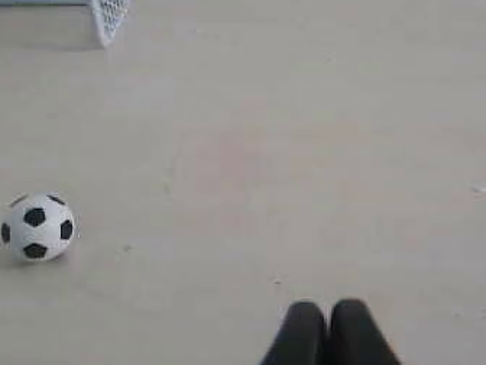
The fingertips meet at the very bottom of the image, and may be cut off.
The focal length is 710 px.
how far is the hand from the ball seen at (38, 228) at the finger tips
Report lengths in inches. -> 11.4 in
